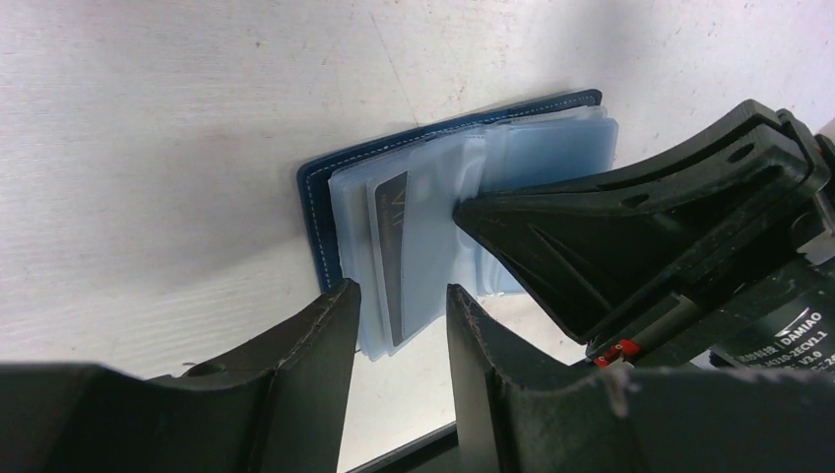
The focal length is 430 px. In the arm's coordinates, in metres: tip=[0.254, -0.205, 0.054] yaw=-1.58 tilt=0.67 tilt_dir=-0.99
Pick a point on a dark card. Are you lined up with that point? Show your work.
Dark card: pixel (391, 227)
Going straight down, the gripper lands at: (354, 244)
Error right in the picture ≈ 0.018 m
Error up in the picture ≈ 0.003 m
Picture right, in the arm's axes = (cos(yaw), sin(yaw)) = (cos(-1.58), sin(-1.58)) = (-0.009, -1.000)
Picture up, in the arm's axes = (-sin(yaw), cos(yaw)) = (1.000, -0.009)
Move = error right × picture right + error up × picture up = 0.018 × (-0.009, -1.000) + 0.003 × (1.000, -0.009) = (0.003, -0.018) m
New position = tip + move = (0.254, -0.205) + (0.003, -0.018) = (0.257, -0.223) m
Distance to move = √(0.003² + (-0.018)²) = 0.018 m
Lined up (within 0.02 m)? 0.018 < 0.02, so yes
